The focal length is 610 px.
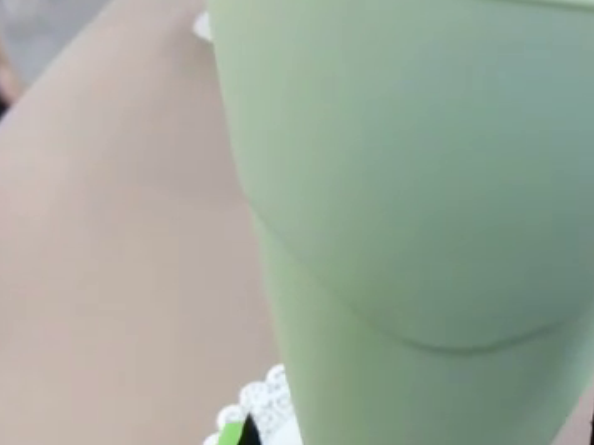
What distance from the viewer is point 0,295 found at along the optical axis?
0.246 m

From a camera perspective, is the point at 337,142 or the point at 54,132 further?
the point at 54,132

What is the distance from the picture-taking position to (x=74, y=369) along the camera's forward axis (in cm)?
21.4

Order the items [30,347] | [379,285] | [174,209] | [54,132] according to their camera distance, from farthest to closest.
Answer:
[54,132] > [174,209] > [30,347] > [379,285]

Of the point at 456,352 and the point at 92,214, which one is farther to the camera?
the point at 92,214

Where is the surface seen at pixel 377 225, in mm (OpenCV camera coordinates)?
(10, 0, 73)

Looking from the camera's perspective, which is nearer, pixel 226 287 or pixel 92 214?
pixel 226 287

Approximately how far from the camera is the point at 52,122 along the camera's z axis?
1.186 feet

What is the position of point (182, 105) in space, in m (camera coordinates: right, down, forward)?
(-0.071, -0.070, 0.363)

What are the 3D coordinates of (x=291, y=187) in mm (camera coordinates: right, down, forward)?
(-1, -4, 79)

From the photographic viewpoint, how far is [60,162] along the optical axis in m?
0.324

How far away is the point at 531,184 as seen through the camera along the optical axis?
61mm

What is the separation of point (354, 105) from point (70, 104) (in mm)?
358

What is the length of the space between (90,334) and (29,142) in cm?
16.8

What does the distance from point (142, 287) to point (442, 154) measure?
20.4 cm

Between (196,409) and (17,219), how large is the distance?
0.151 m

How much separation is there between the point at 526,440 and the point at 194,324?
14.5cm

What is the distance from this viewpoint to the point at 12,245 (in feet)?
0.890

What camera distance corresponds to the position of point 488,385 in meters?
0.092

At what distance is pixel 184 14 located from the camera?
1.619 ft

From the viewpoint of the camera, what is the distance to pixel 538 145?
57mm

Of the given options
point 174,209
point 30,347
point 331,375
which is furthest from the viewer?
point 174,209

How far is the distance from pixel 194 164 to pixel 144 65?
0.458ft
